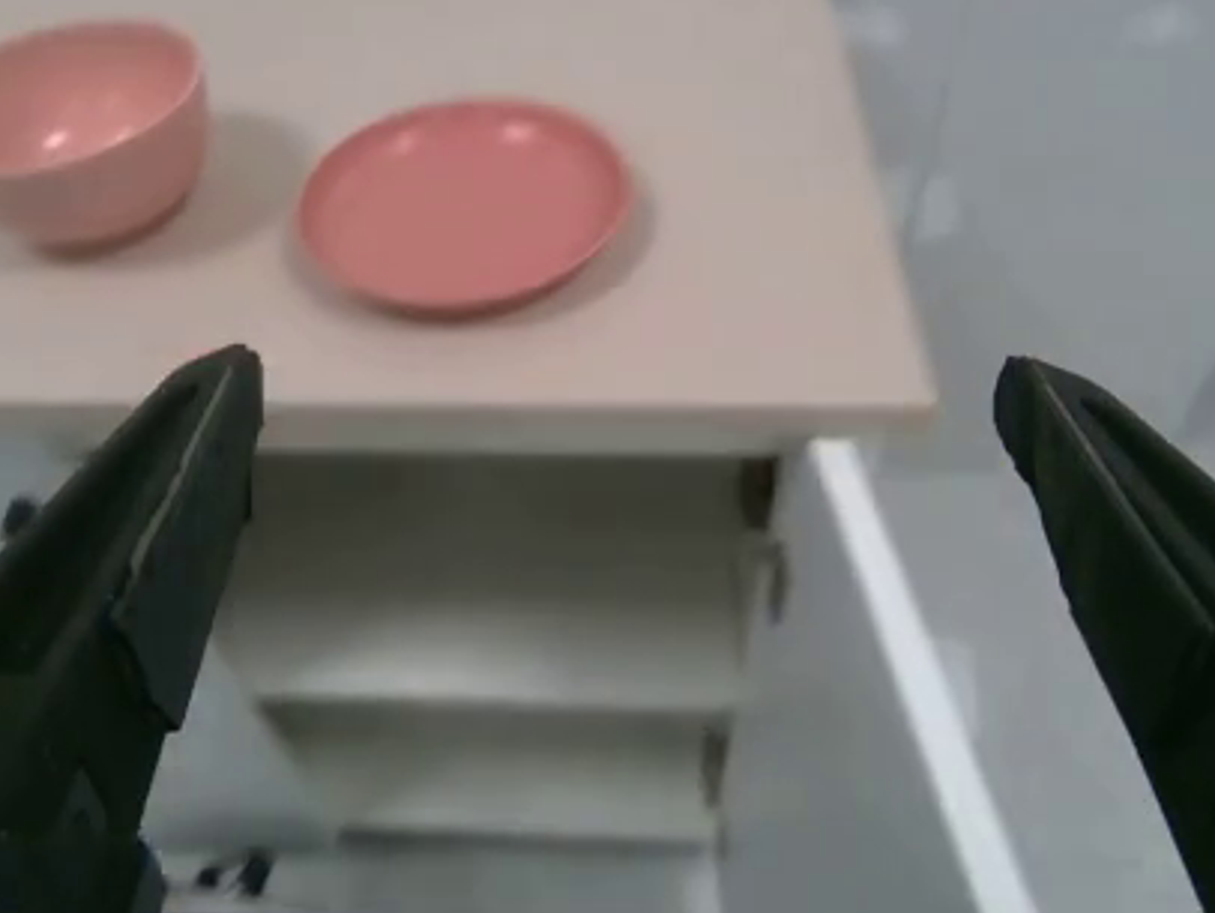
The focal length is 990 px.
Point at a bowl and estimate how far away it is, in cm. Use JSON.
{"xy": [61, 127], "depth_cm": 54.5}
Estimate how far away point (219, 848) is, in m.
1.046
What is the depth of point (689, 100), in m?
0.591
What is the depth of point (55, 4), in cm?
72.2
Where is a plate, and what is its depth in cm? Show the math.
Location: (465, 202)
Endpoints: (300, 209), (626, 209)
Apparent size = 626 - 300 = 326 px
Actual size ≈ 16.5 cm
Depth = focal length * actual size / apparent size = 990 * 16.5 / 326 = 50.1 cm
